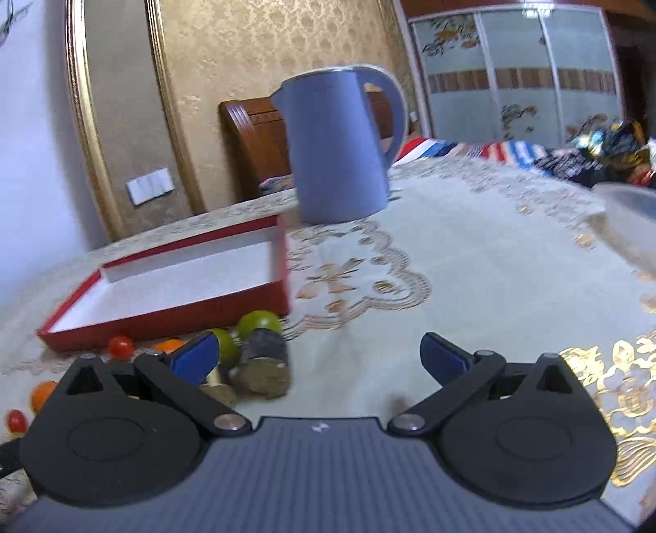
- point (128, 373) depth from viewpoint (centimeters): 7.5
- point (525, 303) depth from viewpoint (centimeters): 20.3
- point (172, 217) depth from viewpoint (centimeters): 109.6
- point (423, 89) depth from viewpoint (centimeters): 311.8
- point (160, 224) depth from viewpoint (centimeters): 106.0
- point (244, 155) depth from viewpoint (centimeters): 126.1
- point (525, 303) / point (423, 89) distance (centimeters): 374.7
- point (210, 162) depth (from camera) (centimeters): 122.8
